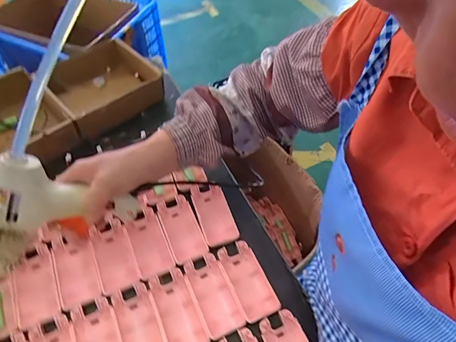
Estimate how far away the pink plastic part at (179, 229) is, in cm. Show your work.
Edge pixels: (177, 195), (201, 256)
Real size: about 8.6 cm
Apparent size = sqrt((201 - 177)^2 + (256 - 195)^2) = 66 px
Focal length: about 350 px
Depth = focal length * real size / apparent size = 350 * 8.6 / 66 = 45.6 cm
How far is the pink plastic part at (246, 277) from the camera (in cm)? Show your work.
Edge pixels: (236, 241), (272, 313)
Real size: about 9.7 cm
Apparent size = sqrt((272 - 236)^2 + (313 - 241)^2) = 80 px
Depth = focal length * real size / apparent size = 350 * 9.7 / 80 = 42.4 cm
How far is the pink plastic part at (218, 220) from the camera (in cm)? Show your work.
Edge pixels: (197, 186), (220, 245)
Real size: about 8.5 cm
Apparent size = sqrt((220 - 197)^2 + (245 - 186)^2) = 63 px
Depth = focal length * real size / apparent size = 350 * 8.5 / 63 = 47.2 cm
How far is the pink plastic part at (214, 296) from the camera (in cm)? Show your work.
Edge pixels: (206, 254), (237, 328)
Real size: about 9.5 cm
Apparent size = sqrt((237 - 206)^2 + (328 - 254)^2) = 80 px
Depth = focal length * real size / apparent size = 350 * 9.5 / 80 = 41.6 cm
